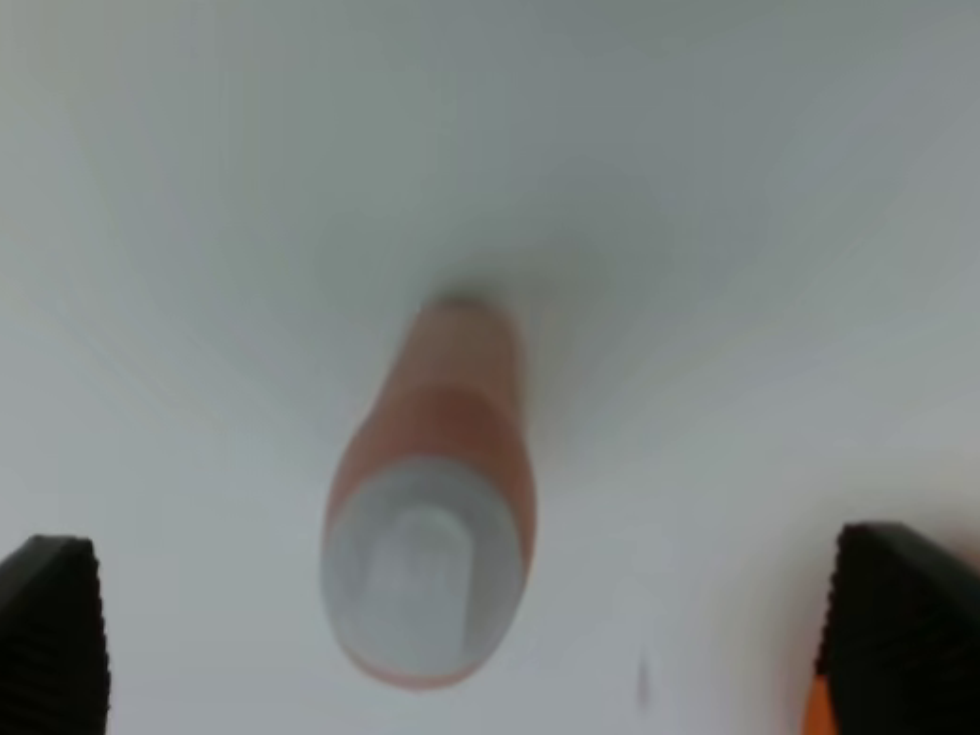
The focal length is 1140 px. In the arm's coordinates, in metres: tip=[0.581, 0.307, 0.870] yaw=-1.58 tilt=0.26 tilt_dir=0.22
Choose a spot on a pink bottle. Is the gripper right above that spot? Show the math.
Pink bottle: at (430, 511)
Going straight down, the gripper lands at: (472, 403)
Gap right in the picture ≈ -0.006 m
Gap up in the picture ≈ -0.008 m
Picture right, in the arm's axes = (cos(yaw), sin(yaw)) = (cos(-1.58), sin(-1.58)) = (-0.009, -1.000)
Picture up, in the arm's axes = (-sin(yaw), cos(yaw)) = (1.000, -0.009)
Move = gap right × picture right + gap up × picture up = -0.006 × (-0.009, -1.000) + (-0.008) × (1.000, -0.009) = (-0.008, 0.006) m
Goal = tip + move = (0.581, 0.307) + (-0.008, 0.006) = (0.573, 0.313) m
Distance to move = √((-0.008)² + 0.006²) = 0.010 m
Lined up (within 0.02 m)? 0.010 < 0.02, so yes
